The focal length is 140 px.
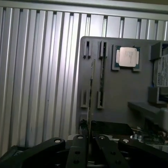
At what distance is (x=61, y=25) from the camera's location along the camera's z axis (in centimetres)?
32.2

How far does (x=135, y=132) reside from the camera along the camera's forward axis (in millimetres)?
264

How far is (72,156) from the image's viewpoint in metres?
0.080

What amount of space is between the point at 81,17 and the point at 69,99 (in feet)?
0.642

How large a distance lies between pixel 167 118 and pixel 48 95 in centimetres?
23.5

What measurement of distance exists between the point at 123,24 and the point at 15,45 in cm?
25.7

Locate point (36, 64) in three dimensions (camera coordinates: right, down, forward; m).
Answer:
(-0.111, -0.046, 0.318)

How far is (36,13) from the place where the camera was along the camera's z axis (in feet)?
1.057

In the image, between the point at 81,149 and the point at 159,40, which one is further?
the point at 159,40

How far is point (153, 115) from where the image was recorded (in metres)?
0.207

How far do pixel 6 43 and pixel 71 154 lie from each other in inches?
12.70

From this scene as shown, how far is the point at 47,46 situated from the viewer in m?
0.320

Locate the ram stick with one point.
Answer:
[90, 91]

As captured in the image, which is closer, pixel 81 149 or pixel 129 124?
pixel 81 149

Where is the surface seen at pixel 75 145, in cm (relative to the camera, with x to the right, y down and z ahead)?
(-0.6, 4.3, 9.5)

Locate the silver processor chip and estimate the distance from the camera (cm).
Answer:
(127, 56), 30.1 cm

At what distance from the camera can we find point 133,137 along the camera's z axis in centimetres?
25.1

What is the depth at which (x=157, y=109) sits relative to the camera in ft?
0.708
